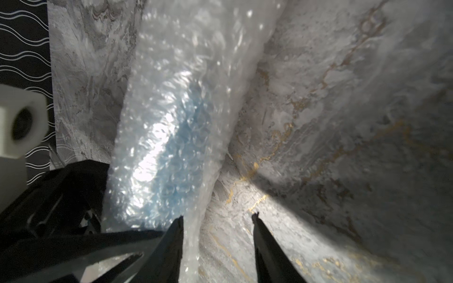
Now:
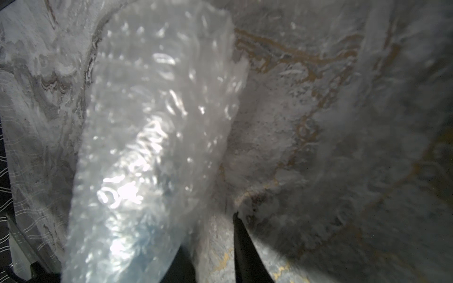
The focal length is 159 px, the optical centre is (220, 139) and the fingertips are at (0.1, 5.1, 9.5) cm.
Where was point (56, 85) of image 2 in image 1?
[106, 13]
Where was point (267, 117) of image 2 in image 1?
[328, 16]
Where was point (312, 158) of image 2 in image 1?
[370, 55]
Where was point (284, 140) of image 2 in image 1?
[343, 39]
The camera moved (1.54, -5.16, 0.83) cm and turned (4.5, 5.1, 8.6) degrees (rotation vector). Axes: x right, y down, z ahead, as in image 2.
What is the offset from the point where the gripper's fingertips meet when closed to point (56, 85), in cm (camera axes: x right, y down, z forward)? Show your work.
Match in image 1: (106, 13)
Lens distortion: small, but non-square pixels can throw off triangulation
Depth by eye ≈ 20.0 cm
Right of the camera ≈ -20.8 cm
Down from the camera ≈ -6.3 cm
From the fingertips = (right, down, depth) − fingertips = (-20.8, -6.3, 20.0) − (0.1, 5.1, 9.5) = (-20.9, -11.4, 10.5) cm
Between the fingers? no
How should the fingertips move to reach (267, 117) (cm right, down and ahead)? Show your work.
Match in image 1: (328, 16)
Lens distortion: small
Without the rotation = (328, 16) rotated by (-4.5, -5.1, -8.6) degrees = (287, 28)
Shift in y = 28 − 117 = -89 px
Pixels from centre = 28 − 139 = -111 px
Depth = (focal length × move down − pixels from centre × move ahead) ÷ shift = (159 × (-5.16) − (-111) × 0.83) ÷ (-89) = (-820.44 − (-92.13)) ÷ (-89) = -728.31 ÷ (-89) = 8.2 cm
Right of the camera = (x − centre x) × depth ÷ focal length = (267 − 220) × 8.2 ÷ 159 = 2.4 cm
Down from the camera = (y − centre y) × depth ÷ focal length = (117 − 139) × 8.2 ÷ 159 = -1.1 cm
From the fingertips = (right, down, depth) − fingertips = (2.4, -1.1, 8.2) − (0.1, 5.1, 9.5) = (2.3, -6.2, -1.3) cm
Between the fingers? no
